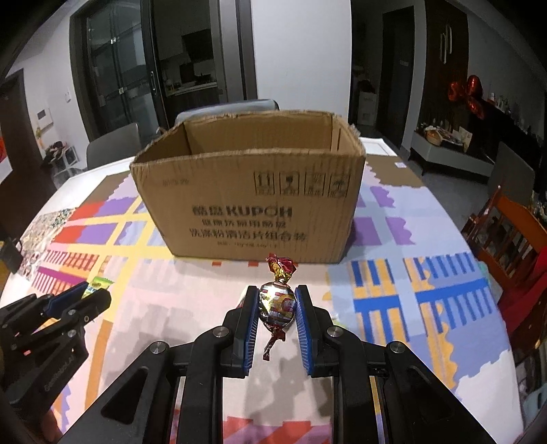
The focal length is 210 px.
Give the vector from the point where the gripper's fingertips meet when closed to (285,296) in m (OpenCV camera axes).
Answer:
(0.003, -0.005, -0.023)

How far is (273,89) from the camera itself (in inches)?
42.96

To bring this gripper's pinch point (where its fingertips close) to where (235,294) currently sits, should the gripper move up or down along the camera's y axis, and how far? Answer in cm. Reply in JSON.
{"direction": "down", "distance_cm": 3.4}

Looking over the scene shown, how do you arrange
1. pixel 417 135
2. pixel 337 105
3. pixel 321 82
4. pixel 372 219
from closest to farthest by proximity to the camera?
pixel 372 219 < pixel 321 82 < pixel 337 105 < pixel 417 135

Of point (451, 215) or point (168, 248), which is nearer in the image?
point (168, 248)

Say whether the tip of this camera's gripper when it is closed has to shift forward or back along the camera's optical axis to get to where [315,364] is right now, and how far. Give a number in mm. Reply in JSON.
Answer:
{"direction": "back", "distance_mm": 68}

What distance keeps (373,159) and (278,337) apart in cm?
51.3

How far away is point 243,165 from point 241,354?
143 mm

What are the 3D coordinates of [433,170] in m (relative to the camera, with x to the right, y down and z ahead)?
(1.858, -0.765, 1.901)

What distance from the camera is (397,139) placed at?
2.319 meters

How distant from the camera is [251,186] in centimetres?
18.2

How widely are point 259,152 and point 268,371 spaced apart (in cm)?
20.1

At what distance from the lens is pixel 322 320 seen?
8.3 centimetres

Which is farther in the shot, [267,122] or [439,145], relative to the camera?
[439,145]

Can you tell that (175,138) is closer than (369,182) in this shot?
Yes

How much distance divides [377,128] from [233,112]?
10.593 feet

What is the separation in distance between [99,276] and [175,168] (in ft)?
0.849

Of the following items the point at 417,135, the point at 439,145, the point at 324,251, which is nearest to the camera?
the point at 324,251

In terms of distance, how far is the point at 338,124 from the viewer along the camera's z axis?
23.7 centimetres

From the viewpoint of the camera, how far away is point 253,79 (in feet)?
3.419

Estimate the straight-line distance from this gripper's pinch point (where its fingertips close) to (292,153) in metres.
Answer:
0.104

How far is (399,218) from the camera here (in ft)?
1.043

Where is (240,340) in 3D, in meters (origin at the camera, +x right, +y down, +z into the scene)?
(-0.013, 0.038, 0.069)

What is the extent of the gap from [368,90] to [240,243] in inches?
145.69

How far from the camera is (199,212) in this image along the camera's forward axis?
0.210 metres

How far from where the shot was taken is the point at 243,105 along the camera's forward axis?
596 mm

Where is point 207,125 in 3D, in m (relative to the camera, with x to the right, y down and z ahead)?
(-0.104, -0.164, 0.274)
